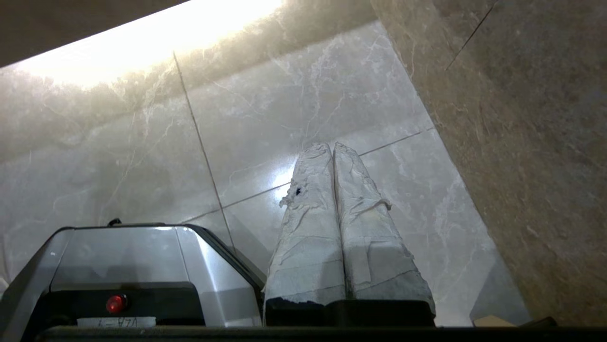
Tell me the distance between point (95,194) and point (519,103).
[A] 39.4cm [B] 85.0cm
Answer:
B
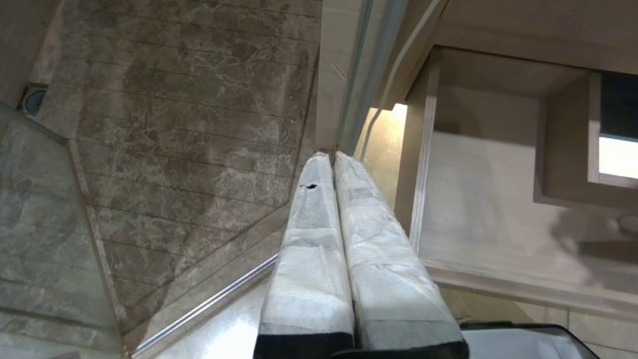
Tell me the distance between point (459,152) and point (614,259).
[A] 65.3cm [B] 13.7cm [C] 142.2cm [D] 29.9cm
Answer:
D
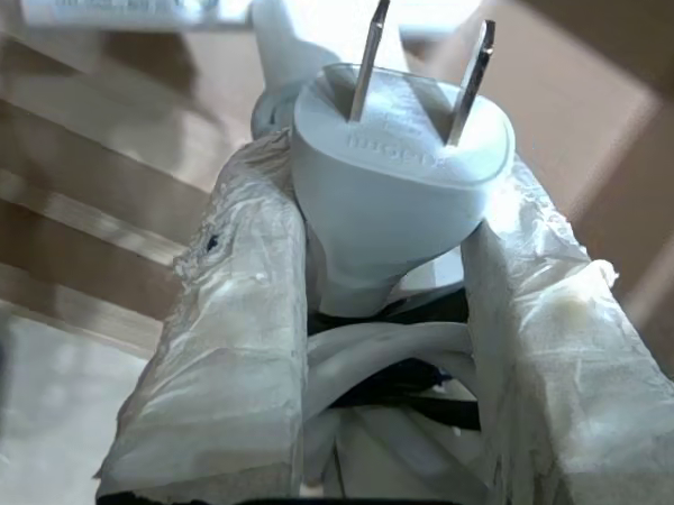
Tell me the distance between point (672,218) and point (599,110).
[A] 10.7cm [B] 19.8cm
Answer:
A
